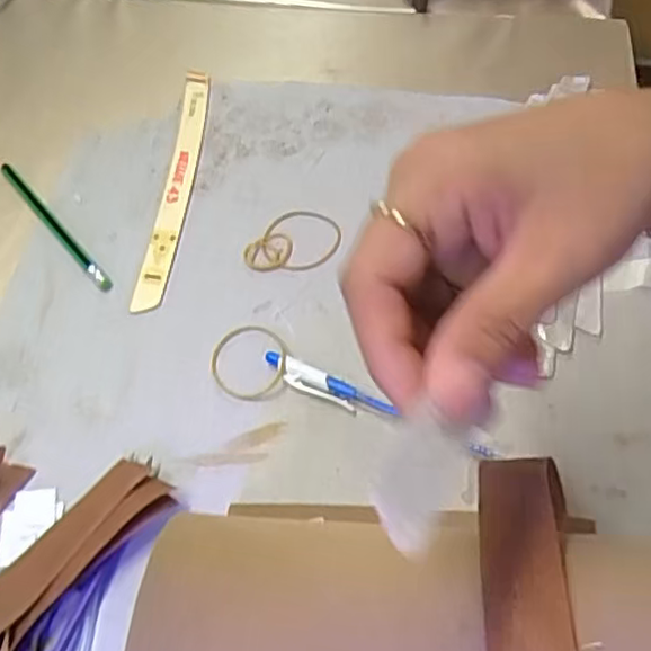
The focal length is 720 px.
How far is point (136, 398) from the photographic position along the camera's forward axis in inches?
15.54

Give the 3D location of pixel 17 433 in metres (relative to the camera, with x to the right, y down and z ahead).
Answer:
(-0.164, 0.056, 0.392)

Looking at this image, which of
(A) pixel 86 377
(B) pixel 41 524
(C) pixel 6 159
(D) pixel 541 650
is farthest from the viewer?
(C) pixel 6 159

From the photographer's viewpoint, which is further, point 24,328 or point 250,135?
point 250,135

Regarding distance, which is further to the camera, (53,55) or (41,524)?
(53,55)

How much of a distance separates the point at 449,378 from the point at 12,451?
28.2 cm

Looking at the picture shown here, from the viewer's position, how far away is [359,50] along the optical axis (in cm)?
52.8

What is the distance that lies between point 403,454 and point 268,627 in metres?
0.082

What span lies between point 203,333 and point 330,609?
8.49 inches

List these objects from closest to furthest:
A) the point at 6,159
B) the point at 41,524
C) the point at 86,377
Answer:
the point at 41,524
the point at 86,377
the point at 6,159

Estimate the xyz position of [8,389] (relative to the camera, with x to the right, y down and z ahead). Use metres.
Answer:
(-0.175, 0.034, 0.404)

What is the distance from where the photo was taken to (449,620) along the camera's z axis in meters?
0.223

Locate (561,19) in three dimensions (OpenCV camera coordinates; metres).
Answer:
(0.188, -0.244, 0.553)

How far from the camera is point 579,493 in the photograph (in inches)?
14.57

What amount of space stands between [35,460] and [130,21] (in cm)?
36.0

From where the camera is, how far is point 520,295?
0.192 metres

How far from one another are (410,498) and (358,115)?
366 millimetres

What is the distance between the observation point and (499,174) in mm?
192

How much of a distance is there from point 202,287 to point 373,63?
0.227 metres

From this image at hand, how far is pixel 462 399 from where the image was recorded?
18.9 centimetres

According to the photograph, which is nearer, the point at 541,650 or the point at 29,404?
the point at 541,650

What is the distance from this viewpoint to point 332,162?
475mm

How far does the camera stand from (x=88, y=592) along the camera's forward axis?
349 mm
